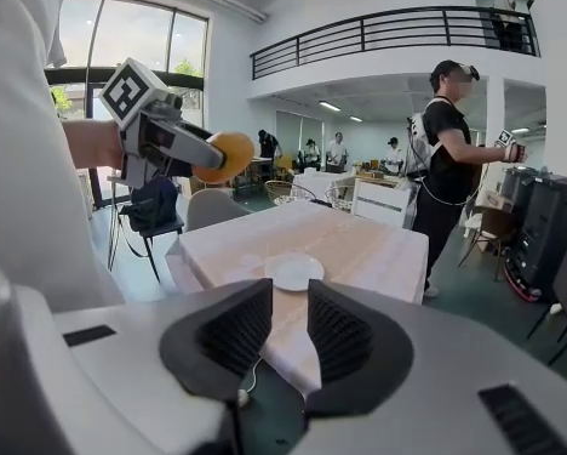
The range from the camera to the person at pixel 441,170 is 775 mm.
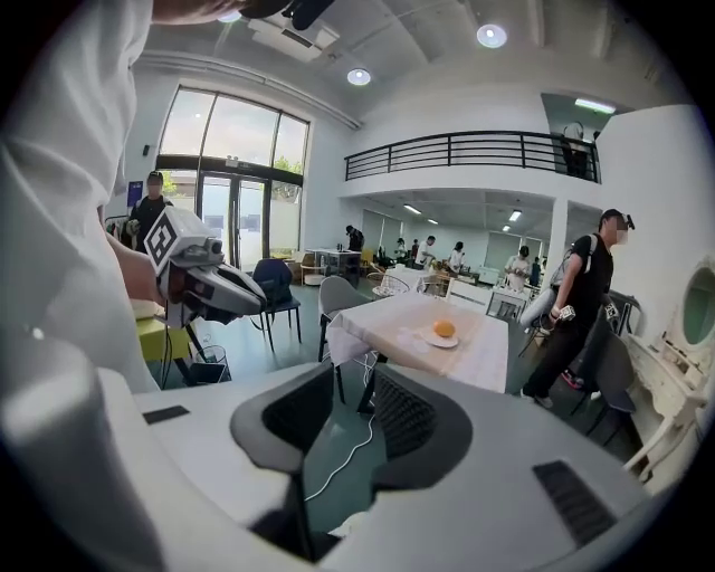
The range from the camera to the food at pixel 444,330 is 619 mm.
